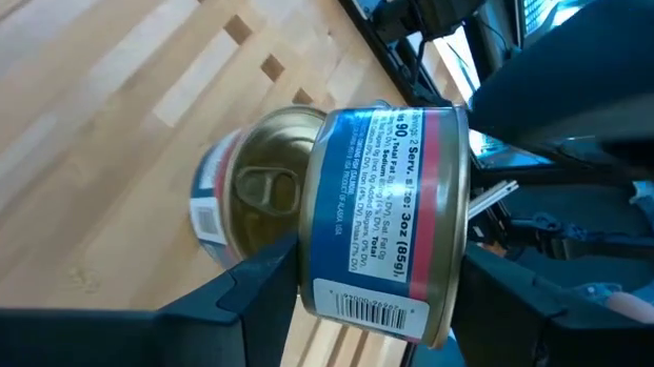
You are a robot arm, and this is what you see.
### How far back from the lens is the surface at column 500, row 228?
Around 0.753 m.

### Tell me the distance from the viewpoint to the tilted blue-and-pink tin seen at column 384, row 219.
Around 0.084 m.

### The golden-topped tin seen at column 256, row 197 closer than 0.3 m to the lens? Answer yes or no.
Yes.

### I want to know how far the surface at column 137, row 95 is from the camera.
Around 0.150 m.

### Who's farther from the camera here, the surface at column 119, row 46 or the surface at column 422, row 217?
The surface at column 119, row 46.

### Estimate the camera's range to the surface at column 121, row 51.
Around 0.145 m.

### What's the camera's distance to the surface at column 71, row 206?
Around 0.132 m.

